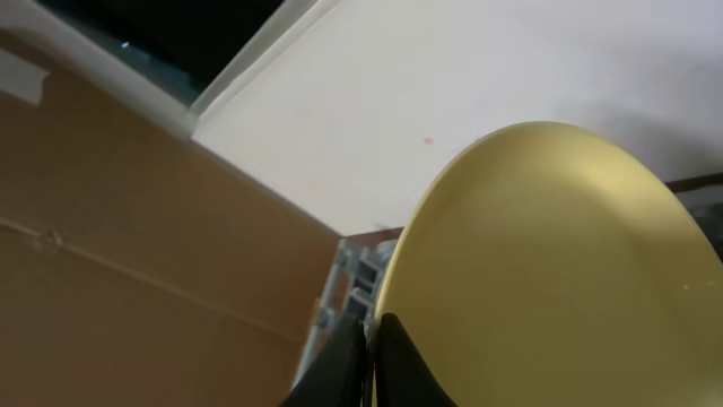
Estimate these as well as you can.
Input: How far back from the lens is the point at column 176, row 22? No need to be exact. Tell me briefly.
Output: About 0.47 metres from the camera.
Input: What's the range from the camera to the point at column 363, row 214? No need to be exact. Answer in a sentence.
Output: I'd say 0.66 metres.
Input: Tell me how far into the scene the point at column 501, row 301 sits, measured from the camera. No need to be exact. Tell me briefly.
Output: About 0.14 metres from the camera.
Input: How far into the scene is the point at column 94, row 197, counting from the camera? No need to be exact. Answer in a sentence.
Output: I'd estimate 0.49 metres.
